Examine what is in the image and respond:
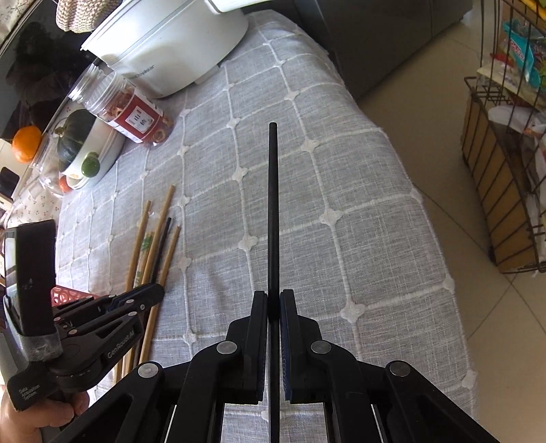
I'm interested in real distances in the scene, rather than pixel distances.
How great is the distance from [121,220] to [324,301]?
0.941 ft

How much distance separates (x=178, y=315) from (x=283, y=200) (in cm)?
14.5

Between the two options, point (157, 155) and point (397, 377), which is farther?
point (157, 155)

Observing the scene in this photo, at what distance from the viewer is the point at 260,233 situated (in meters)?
0.207

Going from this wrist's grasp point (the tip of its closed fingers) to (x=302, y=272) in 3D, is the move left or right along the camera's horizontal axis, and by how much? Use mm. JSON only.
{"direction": "right", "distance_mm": 20}

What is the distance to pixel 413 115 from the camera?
19.36 inches

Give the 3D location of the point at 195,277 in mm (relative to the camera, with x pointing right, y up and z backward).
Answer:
(-73, -46, -222)

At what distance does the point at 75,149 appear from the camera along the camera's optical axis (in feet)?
0.980

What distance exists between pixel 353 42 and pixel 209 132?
375 millimetres

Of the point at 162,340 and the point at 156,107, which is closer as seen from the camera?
the point at 162,340

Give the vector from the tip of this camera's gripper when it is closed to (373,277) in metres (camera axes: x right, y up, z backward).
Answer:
(0.067, 0.003, -0.029)

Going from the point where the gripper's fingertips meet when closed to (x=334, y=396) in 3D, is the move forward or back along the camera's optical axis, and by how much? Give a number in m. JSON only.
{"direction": "back", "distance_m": 0.074}

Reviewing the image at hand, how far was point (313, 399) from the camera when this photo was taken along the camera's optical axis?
63mm

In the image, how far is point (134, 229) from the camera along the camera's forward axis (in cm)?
28.2

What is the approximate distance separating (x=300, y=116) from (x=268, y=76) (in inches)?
3.58

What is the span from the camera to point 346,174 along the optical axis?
0.190 meters

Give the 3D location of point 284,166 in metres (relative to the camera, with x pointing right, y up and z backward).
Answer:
(0.010, 0.056, -0.217)

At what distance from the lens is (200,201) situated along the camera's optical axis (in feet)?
0.812

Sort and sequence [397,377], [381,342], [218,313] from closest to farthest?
[397,377], [381,342], [218,313]

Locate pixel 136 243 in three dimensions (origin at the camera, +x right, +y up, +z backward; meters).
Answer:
(-0.164, -0.018, -0.267)

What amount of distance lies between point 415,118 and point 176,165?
539 mm

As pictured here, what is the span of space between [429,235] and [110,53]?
421mm

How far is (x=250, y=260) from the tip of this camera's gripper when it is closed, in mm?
77

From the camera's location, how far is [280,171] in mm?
217

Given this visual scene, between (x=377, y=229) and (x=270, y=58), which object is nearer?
(x=377, y=229)

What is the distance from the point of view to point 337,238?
17.8 cm

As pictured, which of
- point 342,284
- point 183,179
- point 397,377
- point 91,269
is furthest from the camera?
point 91,269
